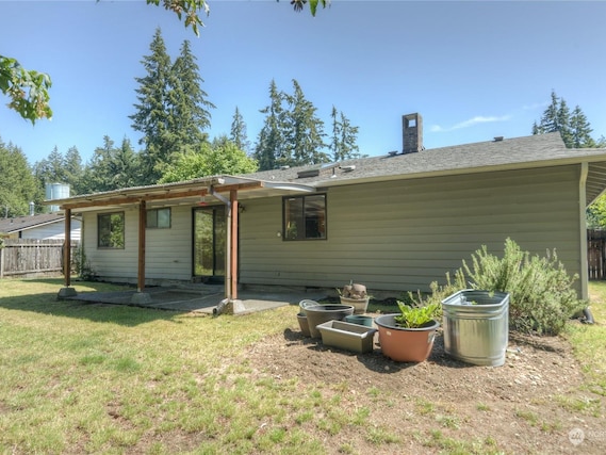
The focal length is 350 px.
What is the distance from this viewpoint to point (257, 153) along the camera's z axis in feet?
119

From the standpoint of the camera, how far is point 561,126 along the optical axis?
38703 mm

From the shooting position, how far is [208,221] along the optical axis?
1033 cm

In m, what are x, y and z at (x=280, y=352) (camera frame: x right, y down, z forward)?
(-0.27, 1.48, 4.21)

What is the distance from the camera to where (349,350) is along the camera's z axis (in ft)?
13.4

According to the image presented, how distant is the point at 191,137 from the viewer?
1183 inches

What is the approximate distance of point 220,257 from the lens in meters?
10.1

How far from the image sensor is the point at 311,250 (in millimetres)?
8850

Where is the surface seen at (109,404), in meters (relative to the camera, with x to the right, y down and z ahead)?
(-1.62, 1.47, 2.98)

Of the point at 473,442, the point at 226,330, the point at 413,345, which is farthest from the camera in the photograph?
the point at 226,330

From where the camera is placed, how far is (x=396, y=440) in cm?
237

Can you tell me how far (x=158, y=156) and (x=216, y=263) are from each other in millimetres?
21802

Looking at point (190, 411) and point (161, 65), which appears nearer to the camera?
point (190, 411)

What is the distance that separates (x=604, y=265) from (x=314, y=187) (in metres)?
10.7

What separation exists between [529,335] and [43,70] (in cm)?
592

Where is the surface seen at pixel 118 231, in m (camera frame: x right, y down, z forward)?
(-6.45, 0.15, 12.50)

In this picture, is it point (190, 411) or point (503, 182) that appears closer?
point (190, 411)

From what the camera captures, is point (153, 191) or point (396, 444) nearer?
point (396, 444)

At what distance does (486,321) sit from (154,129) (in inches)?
1190

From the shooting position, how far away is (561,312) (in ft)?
15.5

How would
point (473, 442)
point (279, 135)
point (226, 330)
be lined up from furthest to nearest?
point (279, 135)
point (226, 330)
point (473, 442)

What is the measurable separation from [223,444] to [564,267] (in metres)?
6.30

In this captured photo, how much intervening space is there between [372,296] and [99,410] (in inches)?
228
